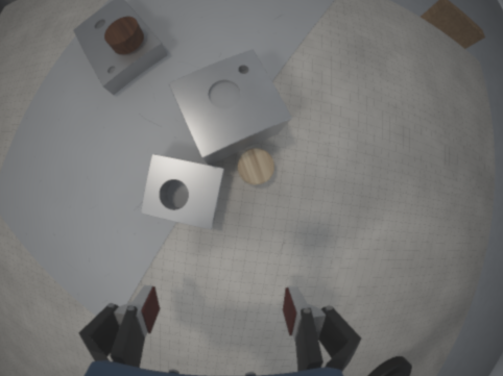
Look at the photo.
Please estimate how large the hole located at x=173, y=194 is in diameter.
26 mm
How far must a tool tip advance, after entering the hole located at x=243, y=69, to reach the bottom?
8 mm
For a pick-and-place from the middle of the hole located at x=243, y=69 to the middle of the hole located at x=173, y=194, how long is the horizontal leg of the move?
113 mm
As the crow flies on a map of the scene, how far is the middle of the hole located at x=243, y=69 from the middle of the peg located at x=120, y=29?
134 mm
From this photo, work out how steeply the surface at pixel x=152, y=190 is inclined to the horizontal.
0 deg
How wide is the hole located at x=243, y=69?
8 mm
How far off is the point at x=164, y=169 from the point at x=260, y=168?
82 mm
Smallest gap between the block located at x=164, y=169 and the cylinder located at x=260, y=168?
12 mm
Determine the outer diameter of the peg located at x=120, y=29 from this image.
37 mm
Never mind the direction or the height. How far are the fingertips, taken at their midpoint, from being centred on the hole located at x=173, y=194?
87 mm
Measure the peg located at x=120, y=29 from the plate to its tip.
21 mm
